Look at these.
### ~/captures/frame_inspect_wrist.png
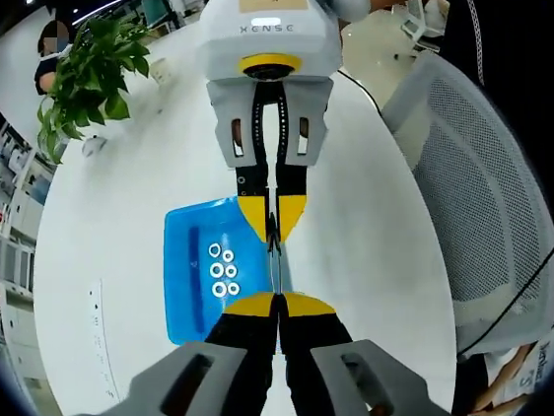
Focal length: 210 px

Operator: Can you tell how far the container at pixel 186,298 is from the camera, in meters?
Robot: 0.232 metres
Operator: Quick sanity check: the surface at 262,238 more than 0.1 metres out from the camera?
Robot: yes
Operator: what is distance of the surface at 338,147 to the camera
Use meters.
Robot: 0.306 metres
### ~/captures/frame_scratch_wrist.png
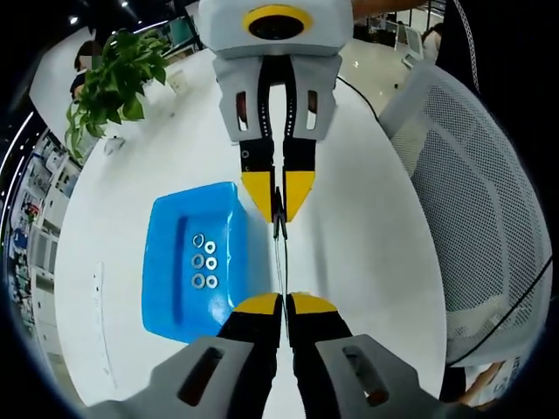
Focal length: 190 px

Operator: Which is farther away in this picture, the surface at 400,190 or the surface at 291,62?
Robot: the surface at 400,190
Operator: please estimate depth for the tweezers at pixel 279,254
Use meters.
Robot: 0.203 metres
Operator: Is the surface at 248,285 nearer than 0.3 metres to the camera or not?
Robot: yes
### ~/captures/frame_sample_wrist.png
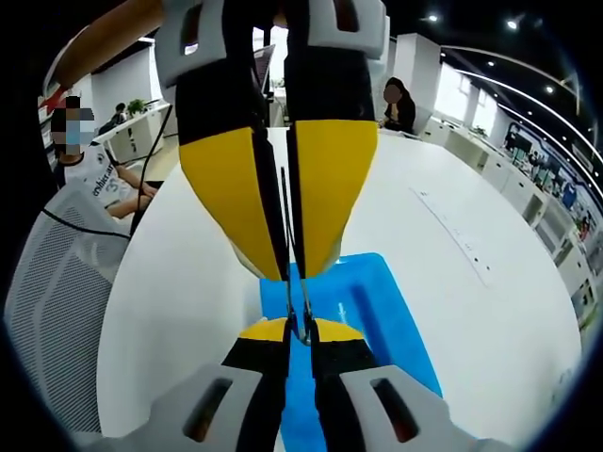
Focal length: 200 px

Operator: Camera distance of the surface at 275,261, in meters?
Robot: 0.060 metres
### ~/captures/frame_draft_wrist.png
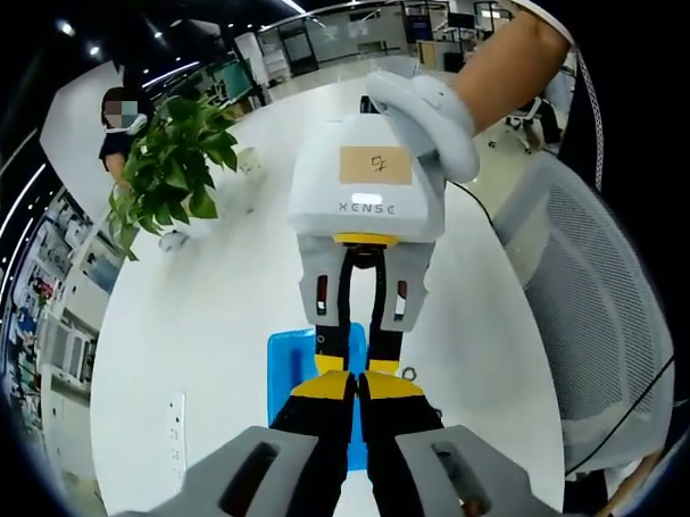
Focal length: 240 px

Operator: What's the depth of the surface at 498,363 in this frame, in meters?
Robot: 0.234 metres
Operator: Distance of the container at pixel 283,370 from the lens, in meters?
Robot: 0.279 metres
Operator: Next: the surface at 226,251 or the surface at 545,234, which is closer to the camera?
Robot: the surface at 545,234
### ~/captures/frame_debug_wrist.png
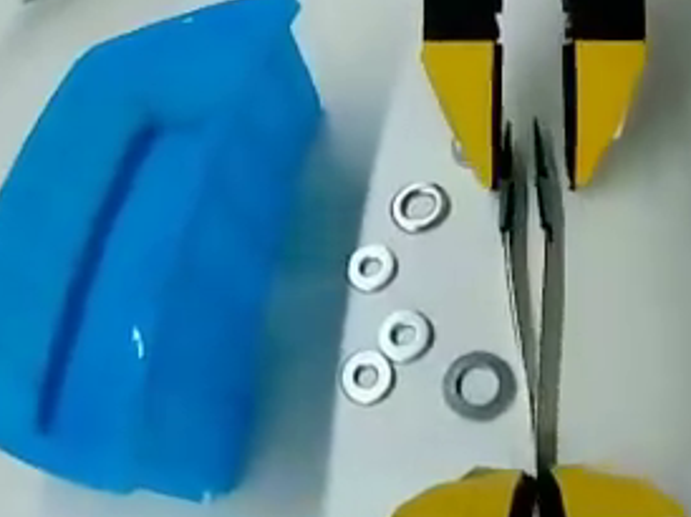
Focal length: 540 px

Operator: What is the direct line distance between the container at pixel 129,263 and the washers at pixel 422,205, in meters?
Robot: 0.121 metres
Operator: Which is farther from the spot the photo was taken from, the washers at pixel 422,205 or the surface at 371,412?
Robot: the washers at pixel 422,205
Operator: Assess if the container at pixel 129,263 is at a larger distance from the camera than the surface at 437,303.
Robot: yes
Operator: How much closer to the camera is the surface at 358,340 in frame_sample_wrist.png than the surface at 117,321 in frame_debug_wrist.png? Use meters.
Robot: 0.114 metres
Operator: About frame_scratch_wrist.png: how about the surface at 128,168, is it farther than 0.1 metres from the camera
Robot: yes
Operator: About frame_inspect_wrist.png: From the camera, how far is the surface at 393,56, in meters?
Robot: 1.514 metres
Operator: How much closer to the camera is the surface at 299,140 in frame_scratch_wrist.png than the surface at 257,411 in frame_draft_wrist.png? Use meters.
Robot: 0.154 metres
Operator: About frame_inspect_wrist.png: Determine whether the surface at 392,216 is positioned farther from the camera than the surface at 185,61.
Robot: no
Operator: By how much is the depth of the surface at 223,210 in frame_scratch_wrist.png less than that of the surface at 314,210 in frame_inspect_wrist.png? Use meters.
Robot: 0.043 metres
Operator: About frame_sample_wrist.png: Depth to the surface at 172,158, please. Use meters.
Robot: 2.258 metres
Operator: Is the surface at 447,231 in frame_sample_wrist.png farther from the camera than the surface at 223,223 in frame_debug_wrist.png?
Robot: yes
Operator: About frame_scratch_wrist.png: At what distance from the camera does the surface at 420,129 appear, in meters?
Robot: 0.227 metres
